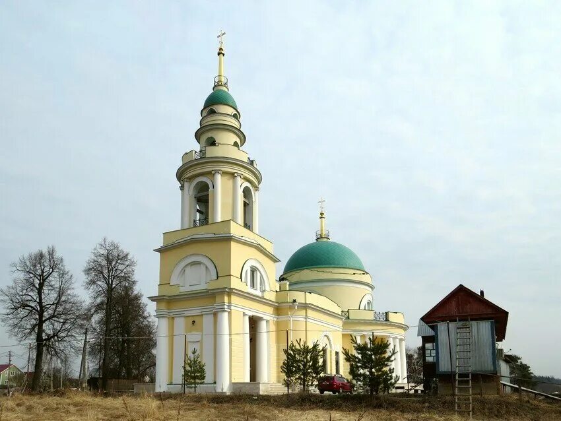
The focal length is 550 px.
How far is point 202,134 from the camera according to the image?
121 feet

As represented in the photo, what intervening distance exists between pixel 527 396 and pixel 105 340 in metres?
28.6

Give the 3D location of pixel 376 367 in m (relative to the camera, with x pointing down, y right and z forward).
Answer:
(6.11, 3.75, 21.44)

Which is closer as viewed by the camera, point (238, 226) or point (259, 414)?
point (259, 414)

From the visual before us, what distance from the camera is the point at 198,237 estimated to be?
1238 inches

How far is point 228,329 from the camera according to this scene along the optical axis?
29.4 meters

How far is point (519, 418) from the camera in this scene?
1761 cm

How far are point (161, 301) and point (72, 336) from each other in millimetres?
10321

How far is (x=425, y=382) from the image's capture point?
29656 mm

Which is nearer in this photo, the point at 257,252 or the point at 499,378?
the point at 499,378

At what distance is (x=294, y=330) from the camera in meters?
34.5

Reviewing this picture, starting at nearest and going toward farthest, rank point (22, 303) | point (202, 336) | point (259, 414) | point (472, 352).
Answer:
point (259, 414) < point (472, 352) < point (202, 336) < point (22, 303)

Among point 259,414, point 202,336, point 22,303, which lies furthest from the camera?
point 22,303

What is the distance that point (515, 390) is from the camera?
33.8 m

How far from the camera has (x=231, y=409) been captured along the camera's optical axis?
19.2 metres

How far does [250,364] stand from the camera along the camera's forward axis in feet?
114

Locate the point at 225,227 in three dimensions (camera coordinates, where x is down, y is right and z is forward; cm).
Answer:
(99, -313, 3127)

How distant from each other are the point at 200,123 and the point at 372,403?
75.1ft

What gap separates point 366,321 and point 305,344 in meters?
17.6

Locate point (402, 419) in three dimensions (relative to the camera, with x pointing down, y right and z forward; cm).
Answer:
(641, 376, 1688)

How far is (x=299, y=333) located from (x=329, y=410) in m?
14.9

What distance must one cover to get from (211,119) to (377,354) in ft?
68.3
